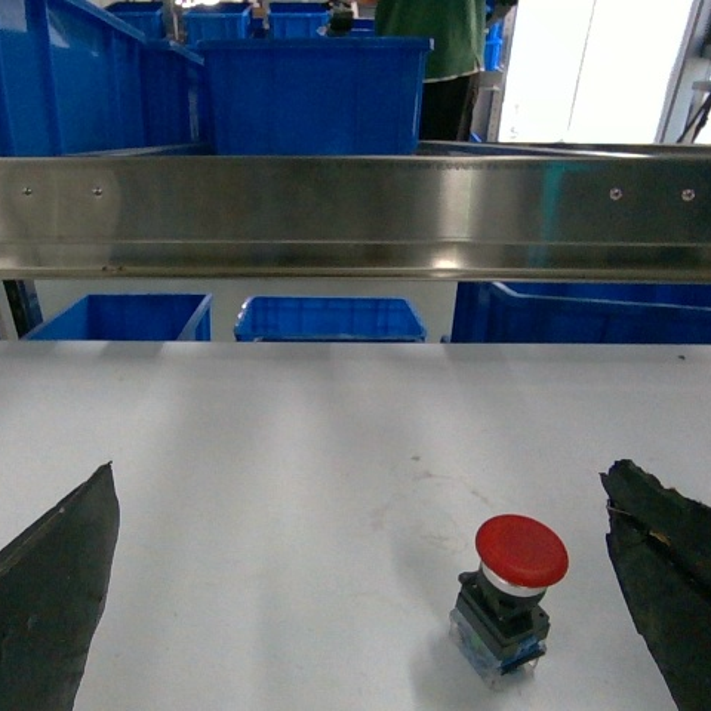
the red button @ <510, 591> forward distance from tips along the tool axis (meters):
0.094
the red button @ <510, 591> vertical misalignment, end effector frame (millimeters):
down: 139
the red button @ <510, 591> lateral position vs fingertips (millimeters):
right: 78
